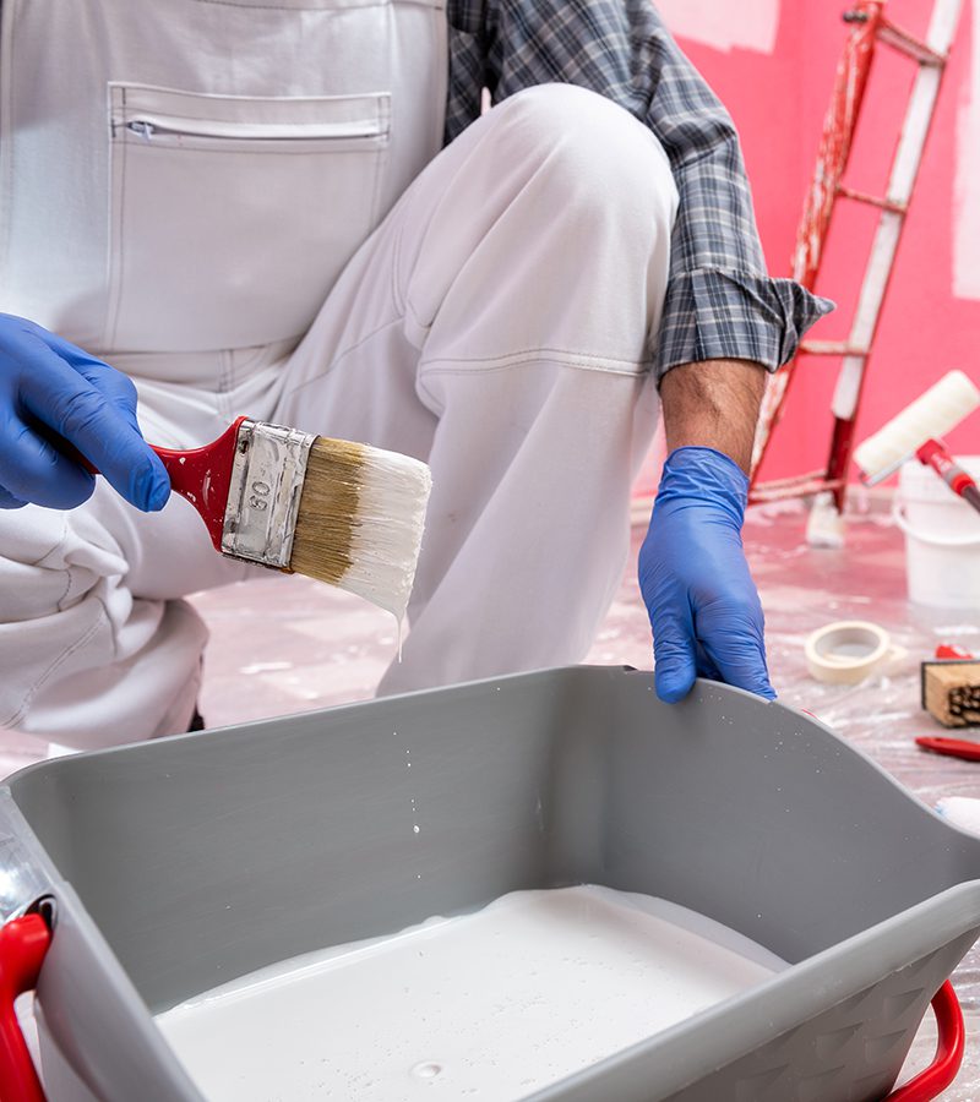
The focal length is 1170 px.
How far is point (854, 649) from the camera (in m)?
1.387
